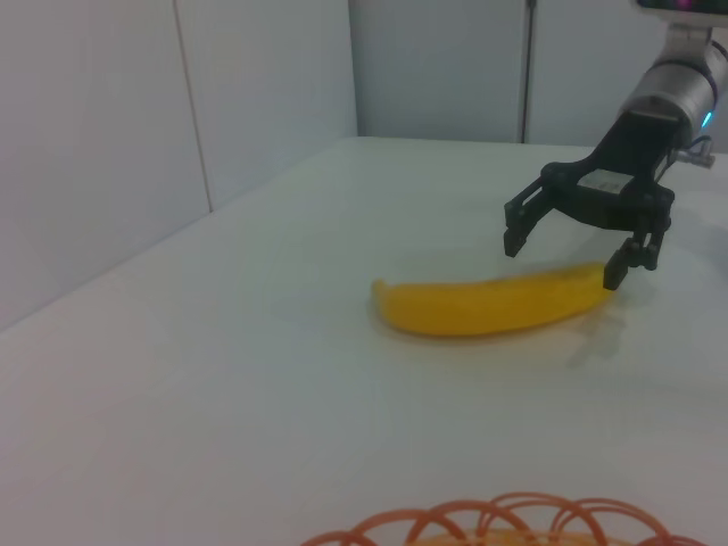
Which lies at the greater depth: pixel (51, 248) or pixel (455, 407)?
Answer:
pixel (51, 248)
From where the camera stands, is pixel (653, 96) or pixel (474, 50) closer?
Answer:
pixel (653, 96)
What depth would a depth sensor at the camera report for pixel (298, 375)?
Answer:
about 0.452 metres
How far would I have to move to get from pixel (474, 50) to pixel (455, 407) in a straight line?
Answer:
about 0.661 metres
